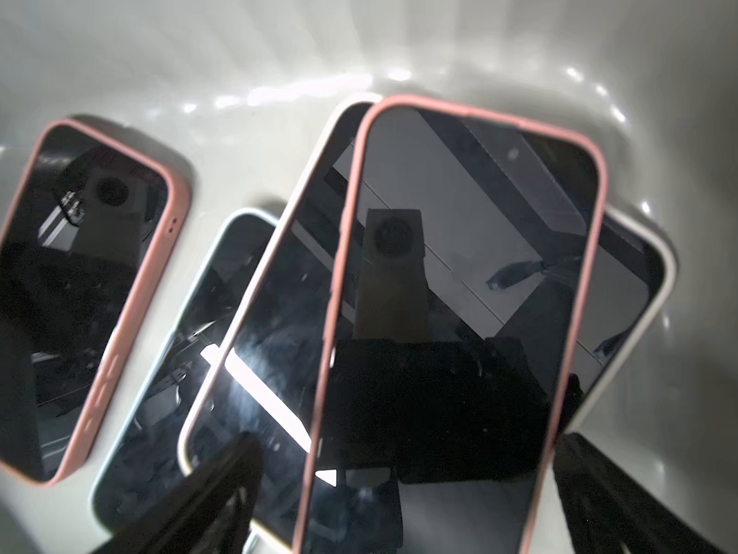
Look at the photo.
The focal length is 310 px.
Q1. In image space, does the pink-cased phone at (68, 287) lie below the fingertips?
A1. no

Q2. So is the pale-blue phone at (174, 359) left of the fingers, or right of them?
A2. left

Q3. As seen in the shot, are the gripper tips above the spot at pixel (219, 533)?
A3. yes

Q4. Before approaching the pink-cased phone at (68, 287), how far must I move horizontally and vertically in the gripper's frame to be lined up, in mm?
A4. left 156 mm / up 21 mm

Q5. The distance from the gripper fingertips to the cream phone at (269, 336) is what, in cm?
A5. ~6.6 cm

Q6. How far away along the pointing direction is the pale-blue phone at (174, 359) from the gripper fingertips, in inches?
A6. ~1.5 in

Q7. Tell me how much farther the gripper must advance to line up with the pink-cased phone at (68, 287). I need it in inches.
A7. ~2.2 in

